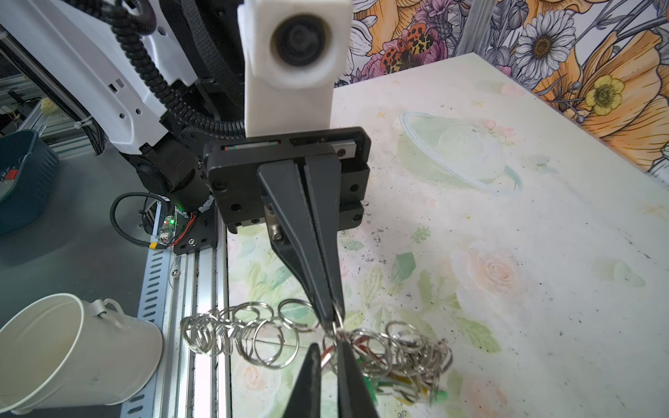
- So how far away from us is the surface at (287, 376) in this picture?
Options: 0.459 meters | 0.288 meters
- 0.288 meters
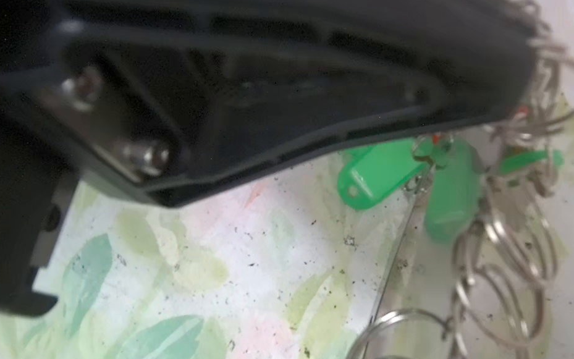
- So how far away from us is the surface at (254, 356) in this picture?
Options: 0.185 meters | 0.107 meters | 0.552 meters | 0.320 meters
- 0.185 meters
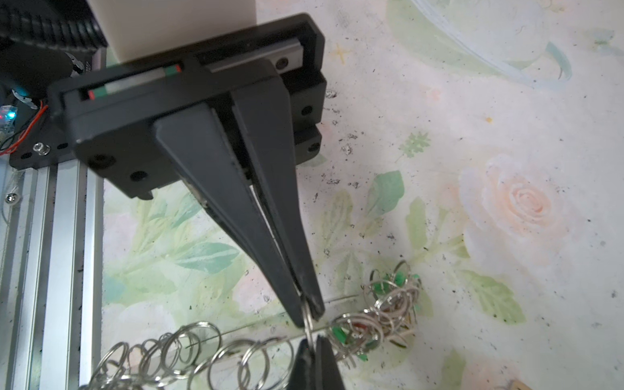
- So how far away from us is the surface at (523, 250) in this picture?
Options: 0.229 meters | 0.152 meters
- 0.229 meters
